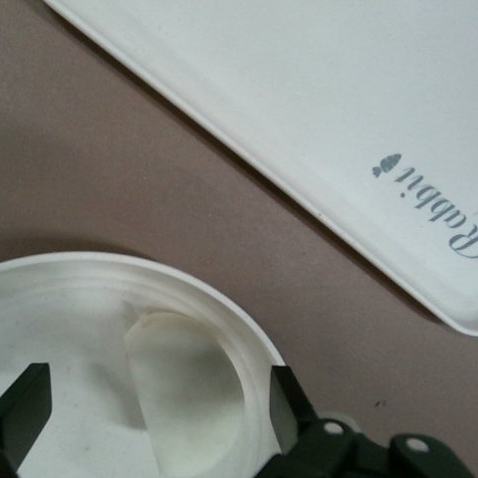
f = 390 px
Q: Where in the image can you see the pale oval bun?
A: (191, 398)
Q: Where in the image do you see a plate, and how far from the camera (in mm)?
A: (12, 319), 161 millimetres
